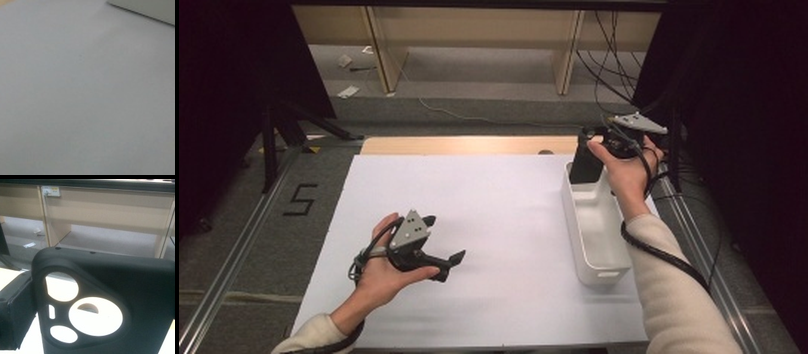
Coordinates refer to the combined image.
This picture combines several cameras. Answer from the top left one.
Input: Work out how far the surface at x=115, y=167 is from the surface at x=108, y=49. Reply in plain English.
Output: In the real scene, the surface at x=115, y=167 and the surface at x=108, y=49 are separated by 6.4 in, point to point.
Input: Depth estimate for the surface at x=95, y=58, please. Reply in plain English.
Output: In this image, the depth of the surface at x=95, y=58 is roughly 12.6 in.
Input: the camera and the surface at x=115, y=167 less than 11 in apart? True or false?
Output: True.
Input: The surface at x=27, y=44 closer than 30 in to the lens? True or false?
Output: True.
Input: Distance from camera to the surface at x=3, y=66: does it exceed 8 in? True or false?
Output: True.
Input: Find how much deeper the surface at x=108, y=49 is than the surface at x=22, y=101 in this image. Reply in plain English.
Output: The difference in camera distance, the surface at x=108, y=49 minus the surface at x=22, y=101, is 2.5 in.
